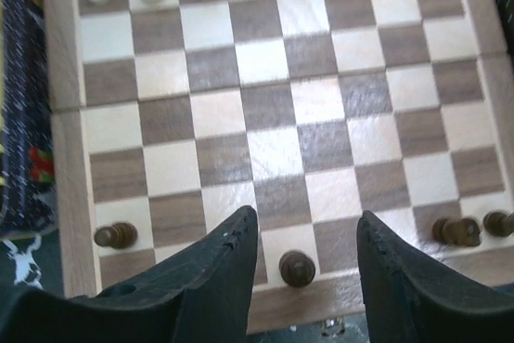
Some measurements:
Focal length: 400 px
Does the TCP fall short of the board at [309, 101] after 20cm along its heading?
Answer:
No
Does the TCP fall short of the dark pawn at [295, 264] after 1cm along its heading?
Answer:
Yes
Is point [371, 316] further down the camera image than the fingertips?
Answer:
Yes
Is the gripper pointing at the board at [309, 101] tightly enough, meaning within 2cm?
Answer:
No
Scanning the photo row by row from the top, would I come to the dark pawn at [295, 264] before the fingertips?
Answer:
No
